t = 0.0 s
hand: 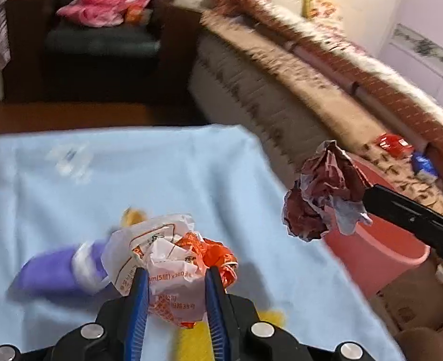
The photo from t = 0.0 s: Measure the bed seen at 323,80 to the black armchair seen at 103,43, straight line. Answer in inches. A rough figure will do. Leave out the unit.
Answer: 37
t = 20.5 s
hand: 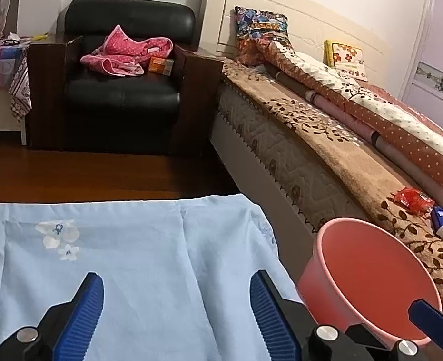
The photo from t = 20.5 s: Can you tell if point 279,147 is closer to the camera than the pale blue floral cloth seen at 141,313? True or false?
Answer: false
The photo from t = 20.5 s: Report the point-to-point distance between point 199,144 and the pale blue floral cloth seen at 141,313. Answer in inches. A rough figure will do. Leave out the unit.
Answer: 51
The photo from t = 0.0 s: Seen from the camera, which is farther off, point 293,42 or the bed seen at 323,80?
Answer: point 293,42
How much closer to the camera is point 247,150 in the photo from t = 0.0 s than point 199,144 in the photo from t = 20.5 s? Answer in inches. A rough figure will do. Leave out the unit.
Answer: 43
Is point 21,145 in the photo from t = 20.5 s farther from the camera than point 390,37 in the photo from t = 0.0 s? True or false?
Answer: false
